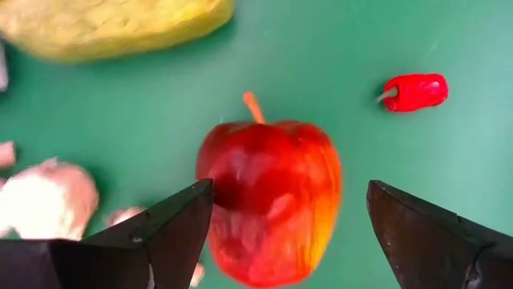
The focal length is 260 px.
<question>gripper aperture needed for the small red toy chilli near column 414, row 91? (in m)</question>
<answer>0.025 meters</answer>
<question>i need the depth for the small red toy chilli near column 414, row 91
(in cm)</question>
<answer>16.6 centimeters</answer>
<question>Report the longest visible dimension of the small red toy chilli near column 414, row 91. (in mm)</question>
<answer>42 millimeters</answer>
